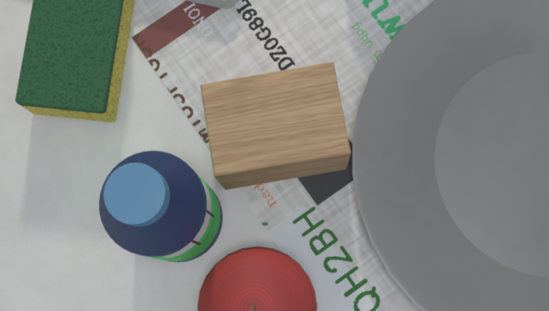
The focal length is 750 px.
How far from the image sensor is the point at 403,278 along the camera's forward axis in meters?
0.454

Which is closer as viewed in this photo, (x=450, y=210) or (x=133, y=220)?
(x=133, y=220)

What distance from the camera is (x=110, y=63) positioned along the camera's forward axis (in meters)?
0.473

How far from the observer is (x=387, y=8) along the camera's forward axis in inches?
19.82

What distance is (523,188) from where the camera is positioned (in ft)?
1.554

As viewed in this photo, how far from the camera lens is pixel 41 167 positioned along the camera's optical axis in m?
0.496

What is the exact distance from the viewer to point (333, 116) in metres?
0.430

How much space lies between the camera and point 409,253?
460mm

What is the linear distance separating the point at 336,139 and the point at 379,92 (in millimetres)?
66

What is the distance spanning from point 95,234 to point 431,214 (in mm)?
217

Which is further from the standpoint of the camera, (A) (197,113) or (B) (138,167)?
(A) (197,113)

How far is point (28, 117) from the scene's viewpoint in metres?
0.502

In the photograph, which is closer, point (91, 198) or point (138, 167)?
point (138, 167)

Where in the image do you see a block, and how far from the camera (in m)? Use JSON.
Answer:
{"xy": [276, 126], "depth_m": 0.431}

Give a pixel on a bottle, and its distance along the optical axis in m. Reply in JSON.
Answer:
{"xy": [160, 208], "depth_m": 0.358}

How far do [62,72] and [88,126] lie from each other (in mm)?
44

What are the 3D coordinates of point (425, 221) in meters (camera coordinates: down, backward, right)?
(0.042, -0.468, 0.095)

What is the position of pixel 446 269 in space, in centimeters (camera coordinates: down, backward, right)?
(7.0, -46.0, 10.6)

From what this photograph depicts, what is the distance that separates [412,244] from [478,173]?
6.4 cm
